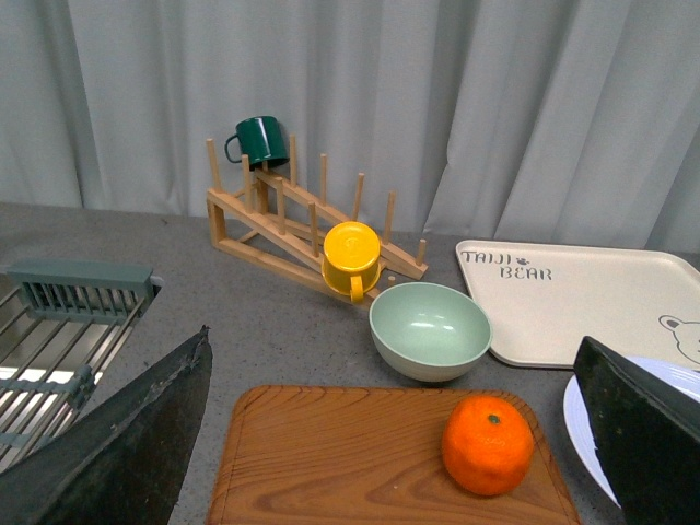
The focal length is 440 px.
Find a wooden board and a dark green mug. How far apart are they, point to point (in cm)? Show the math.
Wooden board: at (314, 454), depth ≈ 39.4 cm
Dark green mug: at (258, 133), depth ≈ 66.9 cm
Offset in the image plane ≈ 39.0 cm
Depth offset = 66.9 − 39.4 = 27.5 cm
Straight-line distance = √(offset in the image plane² + depth offset²) = √(39.0² + 27.5²) = 47.7 cm
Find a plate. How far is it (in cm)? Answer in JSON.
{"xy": [681, 377], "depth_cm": 47.3}
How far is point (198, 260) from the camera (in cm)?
66.8
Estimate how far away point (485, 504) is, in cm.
36.6
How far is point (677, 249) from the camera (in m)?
0.786
